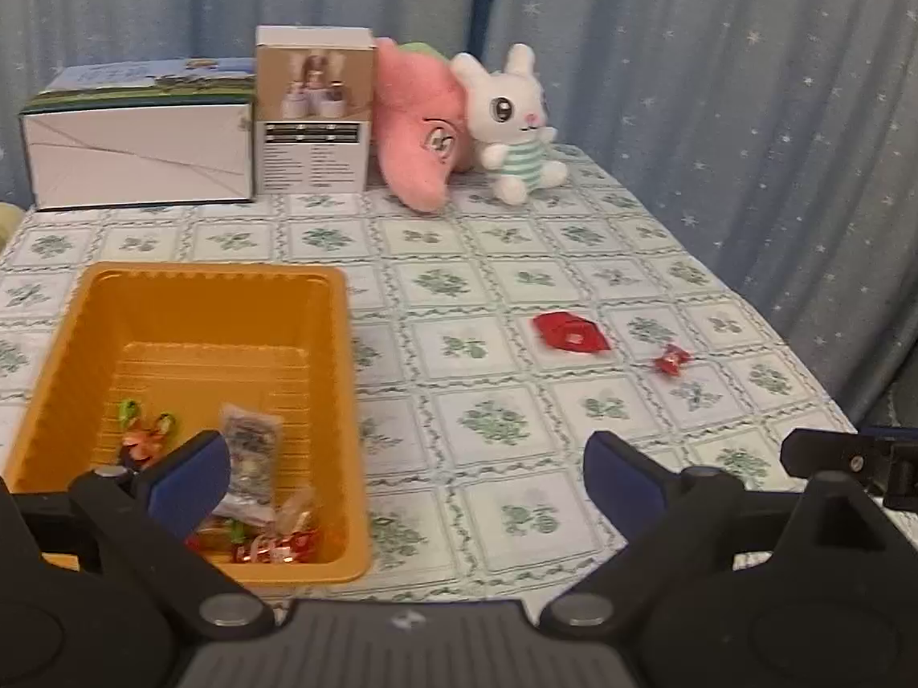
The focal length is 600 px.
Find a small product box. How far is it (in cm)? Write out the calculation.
Pixel: (314, 99)
Opposite edges: (256, 109), (371, 109)
Apparent span = 371 - 256 = 115 px
Real span ≈ 13.3 cm
Depth = focal length × real span / apparent span = 600 × 13.3 / 115 = 69.4 cm
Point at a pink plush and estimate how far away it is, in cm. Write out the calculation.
Pixel: (422, 135)
Opposite edges: (373, 125), (466, 125)
Apparent span = 466 - 373 = 93 px
Real span ≈ 11.5 cm
Depth = focal length × real span / apparent span = 600 × 11.5 / 93 = 74.2 cm
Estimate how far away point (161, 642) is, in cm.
5.2
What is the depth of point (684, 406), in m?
0.50
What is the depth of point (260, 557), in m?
0.33
